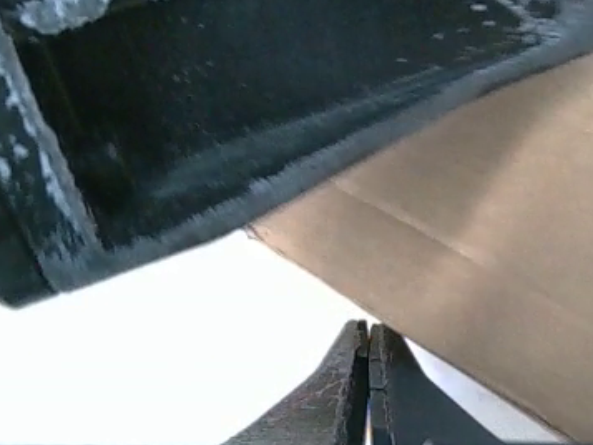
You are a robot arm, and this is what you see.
The camera is separated from the spot at (372, 7) by 7.7 cm.
The straight-line distance between the spot at (62, 271) and the spot at (394, 48) is 4.6 cm.
The spot at (394, 48) appears at a camera distance of 8.0 cm.
From the camera's viewpoint, the farther of the spot at (65, 25) and the spot at (138, 347) is the spot at (138, 347).
The depth of the spot at (62, 271) is 6.0 cm.
